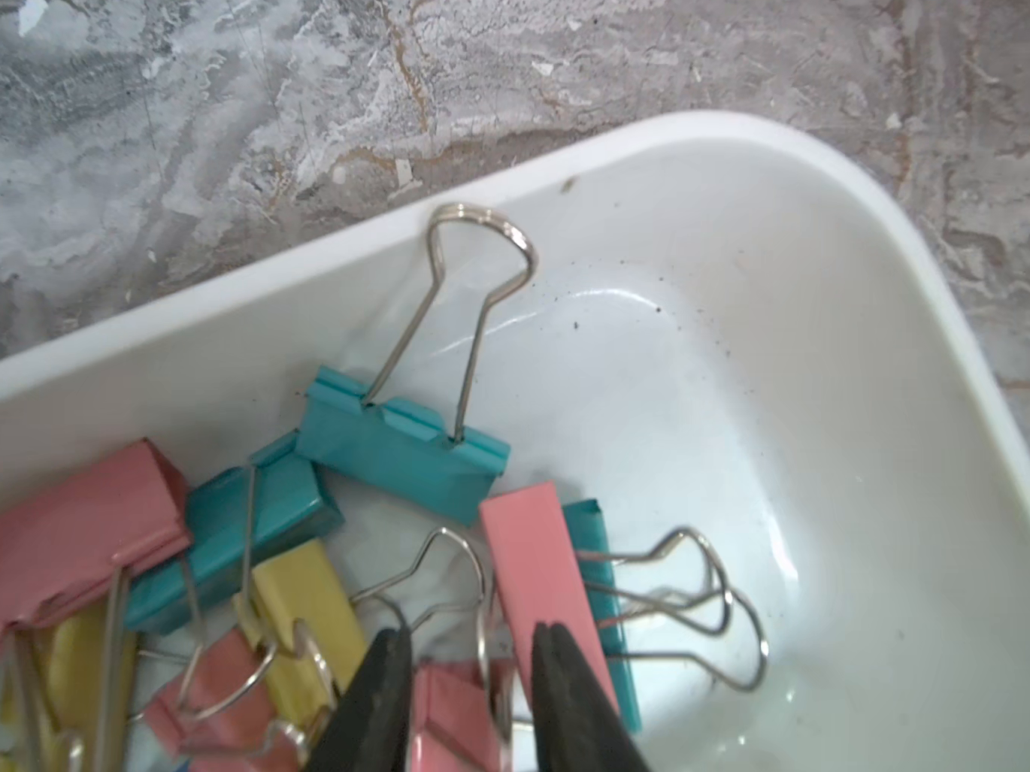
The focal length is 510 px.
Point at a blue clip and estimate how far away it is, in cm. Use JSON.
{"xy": [296, 513], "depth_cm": 12.4}
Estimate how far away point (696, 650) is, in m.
0.151
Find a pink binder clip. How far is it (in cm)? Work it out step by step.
Pixel: (537, 567)
Edge pixels: (506, 617), (586, 595)
Apparent size = √((586 - 506)² + (617 - 595)²) = 83 px
Actual size ≈ 2.0 cm
Distance from the camera = focal length × actual size / apparent size = 510 × 2.0 / 83 = 12.3 cm
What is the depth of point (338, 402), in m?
0.118
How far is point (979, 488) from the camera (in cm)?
10.3
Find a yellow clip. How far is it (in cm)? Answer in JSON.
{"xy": [65, 645], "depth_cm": 11.3}
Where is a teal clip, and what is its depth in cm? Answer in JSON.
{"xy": [386, 445], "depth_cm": 12.2}
